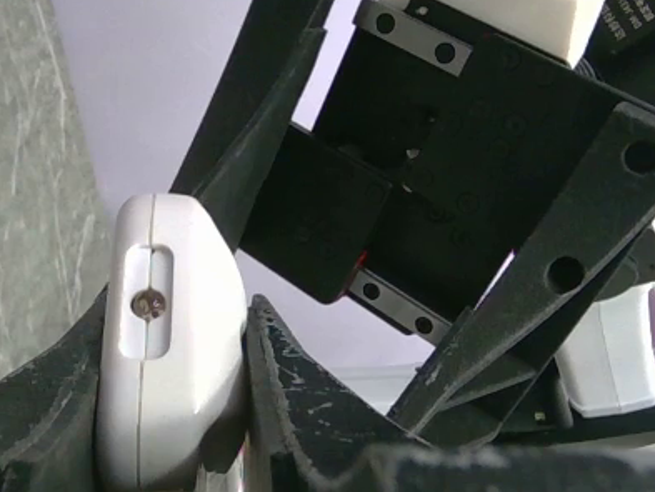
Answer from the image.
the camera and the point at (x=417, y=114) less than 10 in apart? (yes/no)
Yes
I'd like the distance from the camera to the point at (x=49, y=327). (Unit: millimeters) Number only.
601
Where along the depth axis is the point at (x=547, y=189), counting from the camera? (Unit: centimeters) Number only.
19.8
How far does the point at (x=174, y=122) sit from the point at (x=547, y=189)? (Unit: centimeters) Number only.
63.3
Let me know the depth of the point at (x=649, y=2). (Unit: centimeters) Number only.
24.4
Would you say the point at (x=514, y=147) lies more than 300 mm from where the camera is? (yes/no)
No
